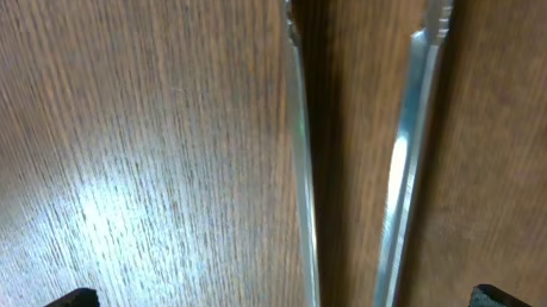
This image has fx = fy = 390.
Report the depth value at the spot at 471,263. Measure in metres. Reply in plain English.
From where the picture was taken, the spot at 471,263 is about 0.13m away.
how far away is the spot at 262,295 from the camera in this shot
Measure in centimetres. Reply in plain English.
From the lens, the spot at 262,295 is about 15cm away.
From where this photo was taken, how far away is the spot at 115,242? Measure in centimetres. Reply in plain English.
Measured from the camera, the spot at 115,242 is 15cm away.
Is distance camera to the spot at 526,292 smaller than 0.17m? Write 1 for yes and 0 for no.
1
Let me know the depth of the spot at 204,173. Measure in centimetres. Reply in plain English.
The spot at 204,173 appears at a camera distance of 13cm.
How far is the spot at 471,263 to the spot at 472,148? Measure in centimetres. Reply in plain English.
distance from the spot at 471,263 to the spot at 472,148 is roughly 4cm
